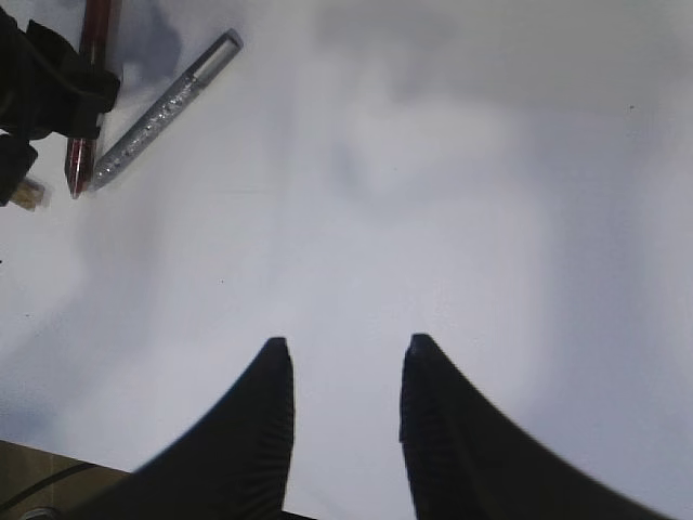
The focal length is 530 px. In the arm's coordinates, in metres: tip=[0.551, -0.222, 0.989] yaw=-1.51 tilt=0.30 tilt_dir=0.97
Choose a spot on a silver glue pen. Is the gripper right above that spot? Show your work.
Silver glue pen: pixel (218, 56)
Going straight down, the gripper lands at: (415, 205)
Error right in the picture ≈ -0.115 m
Error up in the picture ≈ 0.081 m
Picture right, in the arm's axes = (cos(yaw), sin(yaw)) = (cos(-1.51), sin(-1.51)) = (0.061, -0.998)
Picture up, in the arm's axes = (-sin(yaw), cos(yaw)) = (0.998, 0.061)
Move = error right * picture right + error up * picture up = -0.115 * (0.061, -0.998) + 0.081 * (0.998, 0.061) = (0.074, 0.120) m
Goal = tip + move = (0.551, -0.222) + (0.074, 0.120) = (0.625, -0.102) m
Distance to move = sqrt(0.074^2 + 0.120^2) = 0.141 m
Lined up (within 0.02 m)? 0.141 >= 0.02, so no
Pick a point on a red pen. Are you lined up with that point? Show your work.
Red pen: pixel (82, 176)
Going straight down, the gripper lands at: (415, 205)
Error right in the picture ≈ -0.207 m
Error up in the picture ≈ 0.011 m
Picture right, in the arm's axes = (cos(yaw), sin(yaw)) = (cos(-1.51), sin(-1.51)) = (0.061, -0.998)
Picture up, in the arm's axes = (-sin(yaw), cos(yaw)) = (0.998, 0.061)
Move = error right * picture right + error up * picture up = -0.207 * (0.061, -0.998) + 0.011 * (0.998, 0.061) = (-0.002, 0.207) m
Goal = tip + move = (0.551, -0.222) + (-0.002, 0.207) = (0.549, -0.015) m
Distance to move = sqrt((-0.002)^2 + 0.207^2) = 0.207 m
Lined up (within 0.02 m)? 0.207 >= 0.02, so no
